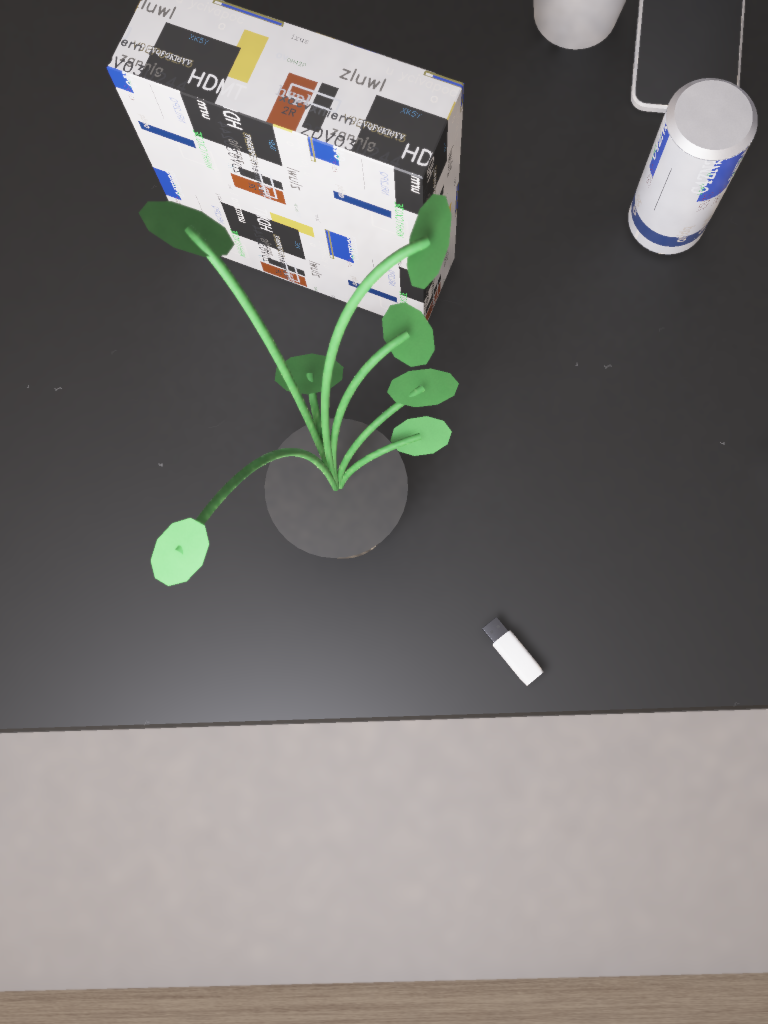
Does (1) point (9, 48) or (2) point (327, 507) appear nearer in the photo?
(2) point (327, 507)

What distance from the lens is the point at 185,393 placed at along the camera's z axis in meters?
0.768

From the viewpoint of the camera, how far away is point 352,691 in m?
0.722

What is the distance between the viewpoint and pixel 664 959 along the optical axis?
4.890 ft

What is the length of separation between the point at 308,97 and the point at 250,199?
0.357 ft

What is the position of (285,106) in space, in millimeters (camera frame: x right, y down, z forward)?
(-51, -209, 577)

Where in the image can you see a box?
(293,142)

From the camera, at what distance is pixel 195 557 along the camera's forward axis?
0.443 metres

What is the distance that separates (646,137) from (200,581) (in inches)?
17.37

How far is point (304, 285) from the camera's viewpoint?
2.552 ft

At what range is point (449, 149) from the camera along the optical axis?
607 millimetres

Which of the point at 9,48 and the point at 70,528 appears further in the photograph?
the point at 9,48

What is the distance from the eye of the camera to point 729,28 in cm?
80.2

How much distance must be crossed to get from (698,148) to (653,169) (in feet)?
0.171

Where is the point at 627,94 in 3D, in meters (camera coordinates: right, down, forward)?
(0.174, -0.299, 0.803)

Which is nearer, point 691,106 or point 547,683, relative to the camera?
point 691,106

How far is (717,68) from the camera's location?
79.6cm

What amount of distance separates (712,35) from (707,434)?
0.294 meters
